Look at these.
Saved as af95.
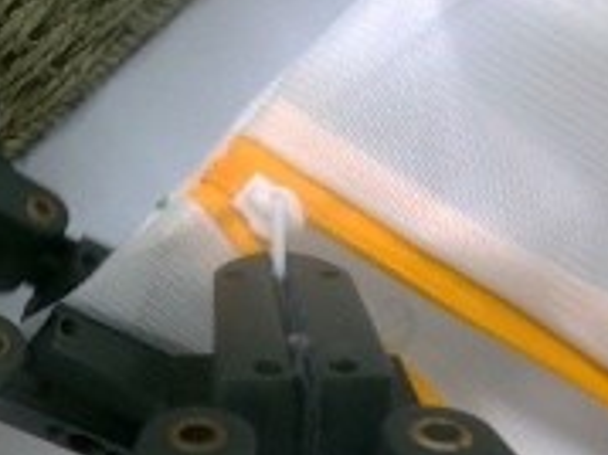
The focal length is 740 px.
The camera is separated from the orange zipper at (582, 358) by 10.4 cm.
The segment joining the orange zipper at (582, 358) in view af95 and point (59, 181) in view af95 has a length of 15.3 cm.
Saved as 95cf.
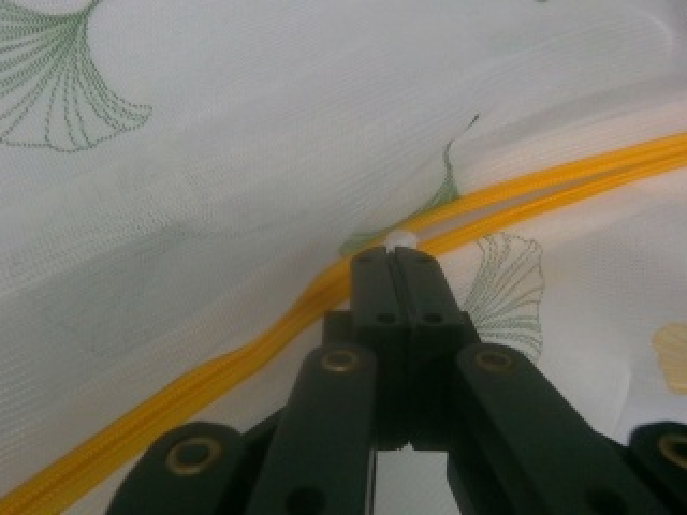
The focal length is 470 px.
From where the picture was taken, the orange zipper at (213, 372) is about 10.1 cm away.
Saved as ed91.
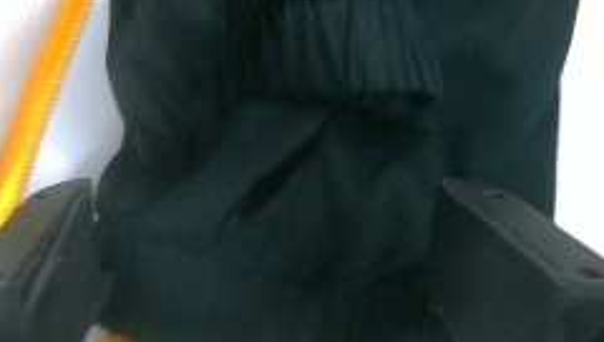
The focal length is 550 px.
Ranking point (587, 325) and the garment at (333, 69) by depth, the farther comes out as the garment at (333, 69).
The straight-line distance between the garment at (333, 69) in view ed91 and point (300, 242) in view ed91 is 3.0 cm.
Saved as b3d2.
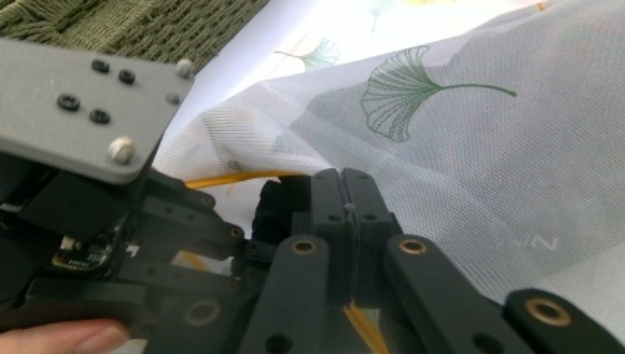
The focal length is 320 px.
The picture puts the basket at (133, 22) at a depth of 26.1 cm.
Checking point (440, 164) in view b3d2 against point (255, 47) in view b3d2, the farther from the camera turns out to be point (255, 47) in view b3d2.
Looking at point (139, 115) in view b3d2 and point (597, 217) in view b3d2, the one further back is point (597, 217) in view b3d2.
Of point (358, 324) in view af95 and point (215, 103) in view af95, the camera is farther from point (215, 103) in view af95.
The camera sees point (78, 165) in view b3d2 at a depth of 7.4 cm.
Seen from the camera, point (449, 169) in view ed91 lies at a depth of 11.2 cm.
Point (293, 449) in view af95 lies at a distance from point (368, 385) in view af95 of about 1.1 cm.
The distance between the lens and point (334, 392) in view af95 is 7.5 cm.
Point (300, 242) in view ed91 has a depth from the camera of 9.6 cm.
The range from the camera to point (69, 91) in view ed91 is 12.2 cm.
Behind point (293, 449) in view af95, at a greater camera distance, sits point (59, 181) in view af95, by 13.1 cm.
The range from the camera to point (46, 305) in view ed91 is 6.5 cm.
